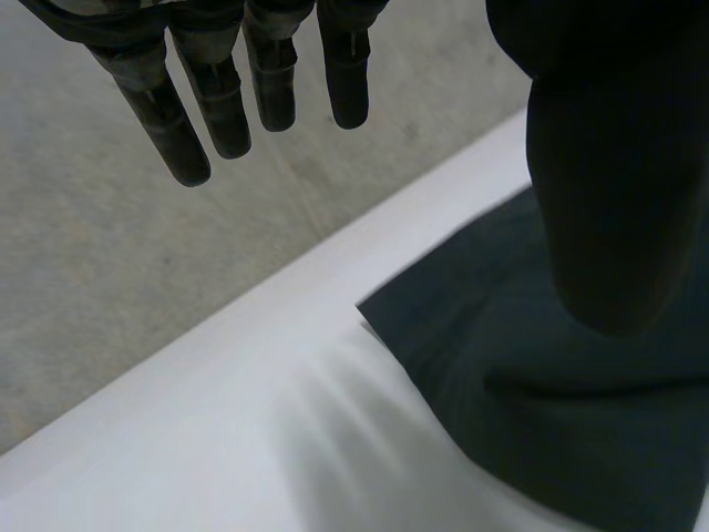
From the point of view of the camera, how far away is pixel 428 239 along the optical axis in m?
0.454

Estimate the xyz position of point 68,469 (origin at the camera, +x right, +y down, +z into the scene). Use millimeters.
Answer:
(-277, 192, 414)

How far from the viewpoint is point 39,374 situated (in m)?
0.559

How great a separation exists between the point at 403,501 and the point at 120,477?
0.872ft

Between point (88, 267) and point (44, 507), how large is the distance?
0.293 metres

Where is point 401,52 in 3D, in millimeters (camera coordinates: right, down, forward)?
(72, -340, 678)

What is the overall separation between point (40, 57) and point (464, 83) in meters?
0.601

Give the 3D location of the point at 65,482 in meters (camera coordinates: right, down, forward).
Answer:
(-0.263, 0.193, 0.391)

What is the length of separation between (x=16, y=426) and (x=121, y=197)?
1.067ft

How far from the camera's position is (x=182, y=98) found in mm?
571

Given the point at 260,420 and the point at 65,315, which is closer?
the point at 260,420

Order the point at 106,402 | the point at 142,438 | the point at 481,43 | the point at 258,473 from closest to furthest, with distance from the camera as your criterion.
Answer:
1. the point at 258,473
2. the point at 142,438
3. the point at 106,402
4. the point at 481,43

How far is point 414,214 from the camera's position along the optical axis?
0.555 metres

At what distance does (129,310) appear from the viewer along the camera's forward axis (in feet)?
1.929

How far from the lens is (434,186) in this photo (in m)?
0.623

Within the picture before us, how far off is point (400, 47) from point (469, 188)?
29.4 cm

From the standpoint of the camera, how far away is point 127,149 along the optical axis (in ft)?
1.827

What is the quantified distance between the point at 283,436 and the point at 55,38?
1.773ft

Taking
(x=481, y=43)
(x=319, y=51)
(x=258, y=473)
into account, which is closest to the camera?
(x=258, y=473)

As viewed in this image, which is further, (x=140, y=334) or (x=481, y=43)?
(x=481, y=43)

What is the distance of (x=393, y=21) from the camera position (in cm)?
66.5

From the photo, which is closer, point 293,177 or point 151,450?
point 151,450

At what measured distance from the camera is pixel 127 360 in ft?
1.957
